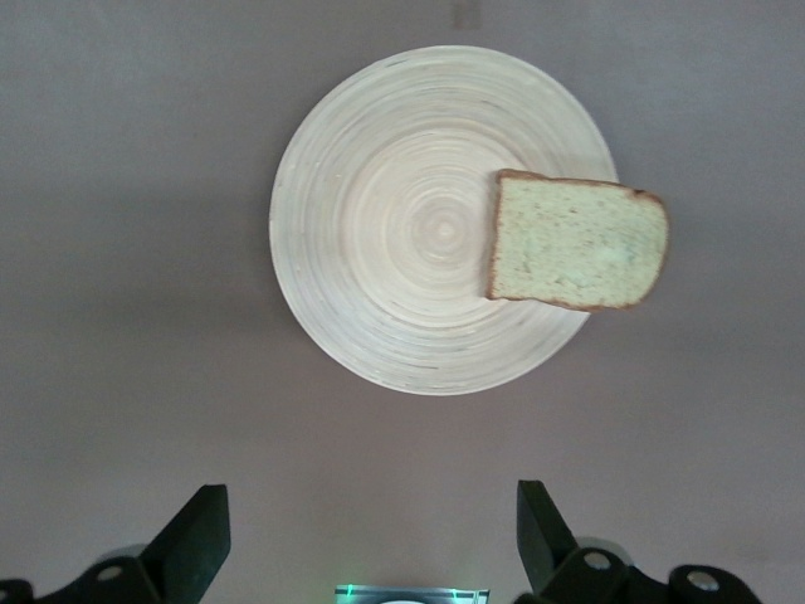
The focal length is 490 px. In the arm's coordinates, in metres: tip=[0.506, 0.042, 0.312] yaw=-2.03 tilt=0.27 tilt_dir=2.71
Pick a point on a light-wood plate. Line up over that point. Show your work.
Light-wood plate: at (391, 252)
Going straight down, the gripper lands at: (392, 255)
Error right in the picture ≈ 0.000 m
Error up in the picture ≈ 0.002 m
Picture right, in the arm's axes = (cos(yaw), sin(yaw)) = (cos(-2.03), sin(-2.03)) = (-0.443, -0.896)
Picture up, in the arm's axes = (-sin(yaw), cos(yaw)) = (0.896, -0.443)
Move = error right × picture right + error up × picture up = 0.000 × (-0.443, -0.896) + 0.002 × (0.896, -0.443) = (0.002, -0.001) m
Goal = tip + move = (0.506, 0.042) + (0.002, -0.001) = (0.508, 0.041) m
Distance to move = √(0.002² + (-0.001)²) = 0.002 m
Lined up before moving (within 0.02 m)? 0.002 < 0.02, so yes
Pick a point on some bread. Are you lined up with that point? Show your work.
Bread: at (575, 242)
Going straight down, the gripper lands at: (392, 255)
Error right in the picture ≈ 0.157 m
Error up in the picture ≈ 0.019 m
Picture right, in the arm's axes = (cos(yaw), sin(yaw)) = (cos(-2.03), sin(-2.03)) = (-0.443, -0.896)
Picture up, in the arm's axes = (-sin(yaw), cos(yaw)) = (0.896, -0.443)
Move = error right × picture right + error up × picture up = 0.157 × (-0.443, -0.896) + 0.019 × (0.896, -0.443) = (-0.053, -0.149) m
Goal = tip + move = (0.506, 0.042) + (-0.053, -0.149) = (0.453, -0.107) m
Distance to move = √((-0.053)² + (-0.149)²) = 0.158 m
Lined up (within 0.02 m)? 0.158 ≥ 0.02, so no
